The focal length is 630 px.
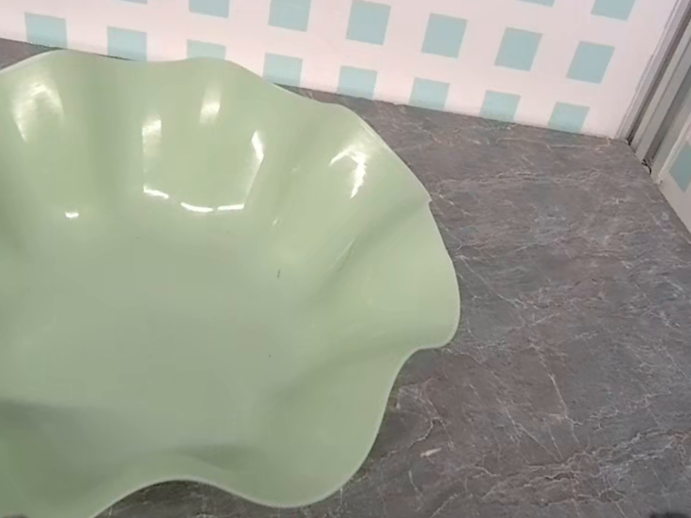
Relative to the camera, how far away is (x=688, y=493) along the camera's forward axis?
26.1 centimetres

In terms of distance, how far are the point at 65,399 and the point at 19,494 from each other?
2.27 inches

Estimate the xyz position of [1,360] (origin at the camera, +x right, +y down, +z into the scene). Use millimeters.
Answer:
(-128, 34, 238)

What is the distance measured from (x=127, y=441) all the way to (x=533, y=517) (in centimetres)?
14.9

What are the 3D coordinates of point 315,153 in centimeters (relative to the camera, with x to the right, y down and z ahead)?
(-1.4, -4.8, 29.4)

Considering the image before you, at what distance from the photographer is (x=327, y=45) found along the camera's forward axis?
1.567 feet

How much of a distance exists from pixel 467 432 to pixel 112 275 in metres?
0.163

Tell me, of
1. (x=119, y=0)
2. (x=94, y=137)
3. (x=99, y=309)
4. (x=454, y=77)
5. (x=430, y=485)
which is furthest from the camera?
(x=454, y=77)

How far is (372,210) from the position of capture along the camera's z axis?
27.5 cm

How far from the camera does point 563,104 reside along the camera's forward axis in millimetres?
511

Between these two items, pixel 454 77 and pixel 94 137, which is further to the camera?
pixel 454 77

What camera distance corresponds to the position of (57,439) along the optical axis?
0.220 m

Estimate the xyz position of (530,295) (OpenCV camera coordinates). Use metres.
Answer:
(0.095, 0.016, 0.330)

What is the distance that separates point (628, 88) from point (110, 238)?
418mm

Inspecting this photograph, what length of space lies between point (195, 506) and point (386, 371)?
7.9 cm

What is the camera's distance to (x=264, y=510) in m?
0.223

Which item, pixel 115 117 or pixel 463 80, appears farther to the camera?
pixel 463 80

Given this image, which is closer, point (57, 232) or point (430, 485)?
point (430, 485)

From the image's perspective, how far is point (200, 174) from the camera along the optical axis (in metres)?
0.302

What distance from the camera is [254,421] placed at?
24.0cm

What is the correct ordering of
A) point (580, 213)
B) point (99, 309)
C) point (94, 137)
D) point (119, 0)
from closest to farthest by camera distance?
1. point (99, 309)
2. point (94, 137)
3. point (580, 213)
4. point (119, 0)

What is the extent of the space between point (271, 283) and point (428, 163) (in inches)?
6.30

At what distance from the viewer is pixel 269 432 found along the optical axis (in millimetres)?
232
